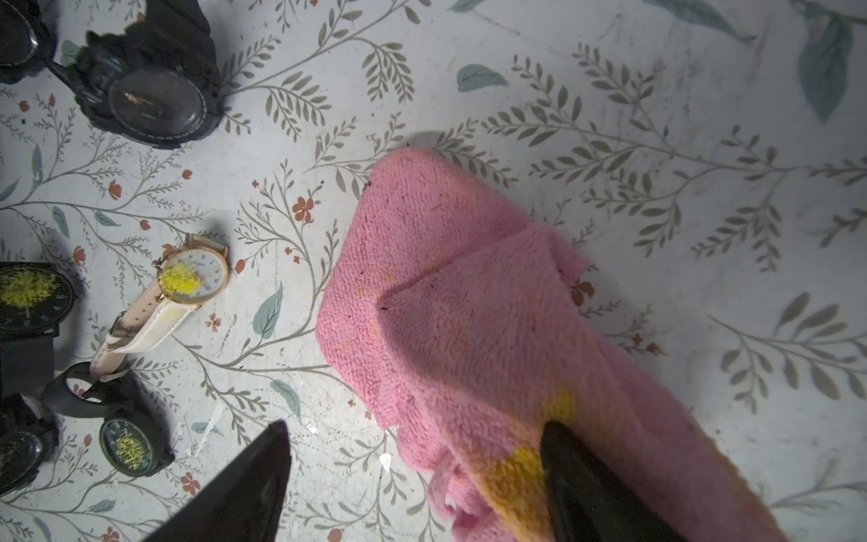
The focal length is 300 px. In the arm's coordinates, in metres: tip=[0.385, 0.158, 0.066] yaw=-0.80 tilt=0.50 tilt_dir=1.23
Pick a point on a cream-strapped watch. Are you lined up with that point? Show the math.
Cream-strapped watch: pixel (191, 279)
Spot straight below the gripper: (448, 373)
Offset right in the image ≈ -0.137 m
Offset up in the image ≈ 0.041 m
Image right, in the arm's axes = (cos(yaw), sin(yaw)) = (cos(-0.80), sin(-0.80)) = (0.697, -0.717)
Image up, in the arm's axes = (-sin(yaw), cos(yaw)) = (0.717, 0.697)
Move = offset right * image right + offset up * image up = -0.137 * (0.697, -0.717) + 0.041 * (0.717, 0.697) = (-0.066, 0.127) m
Goal = tip + move = (0.385, 0.158) + (-0.066, 0.127) = (0.319, 0.285) m
Distance to move = sqrt((-0.066)^2 + 0.127^2) = 0.143 m
Lined up (within 0.02 m)? 0.143 >= 0.02, so no
